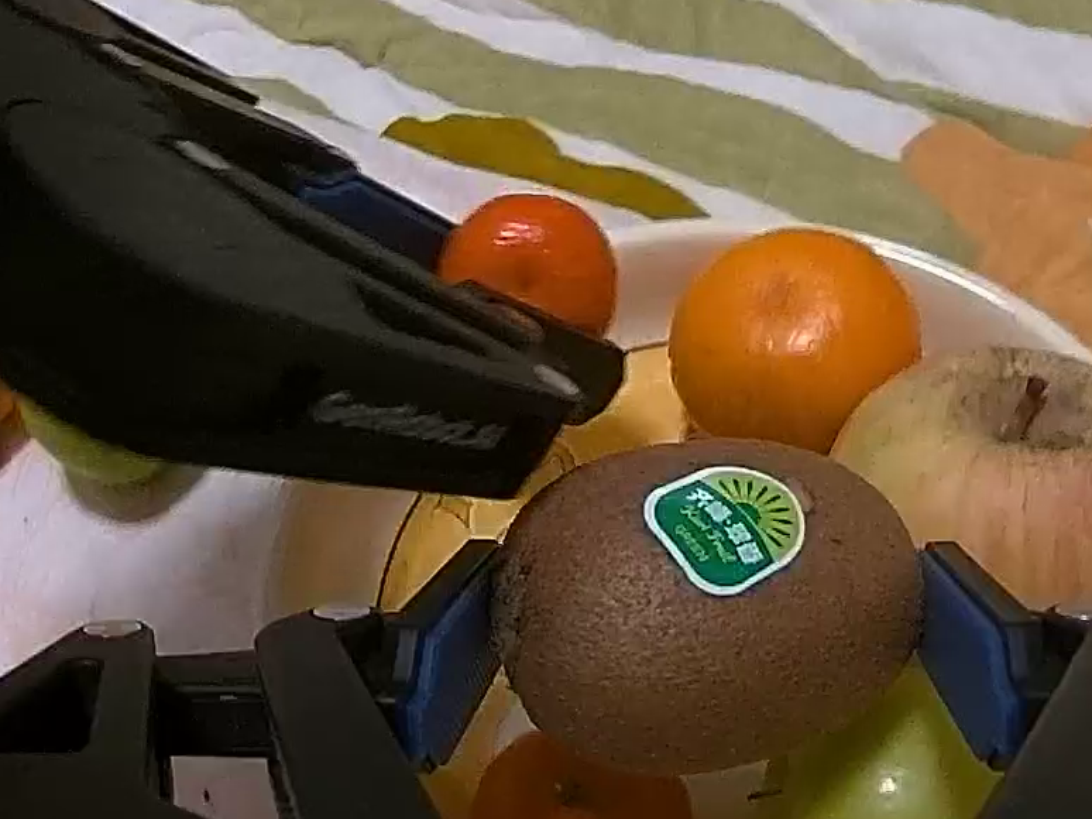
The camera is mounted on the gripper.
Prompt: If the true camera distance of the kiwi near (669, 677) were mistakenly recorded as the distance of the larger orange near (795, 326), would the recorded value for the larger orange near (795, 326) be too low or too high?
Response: Too low.

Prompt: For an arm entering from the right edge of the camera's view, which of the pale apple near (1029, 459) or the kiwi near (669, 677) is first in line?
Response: The pale apple.

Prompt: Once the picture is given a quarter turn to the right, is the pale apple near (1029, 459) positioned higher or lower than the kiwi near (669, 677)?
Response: Lower.

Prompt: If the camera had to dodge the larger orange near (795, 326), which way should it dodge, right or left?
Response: Left.

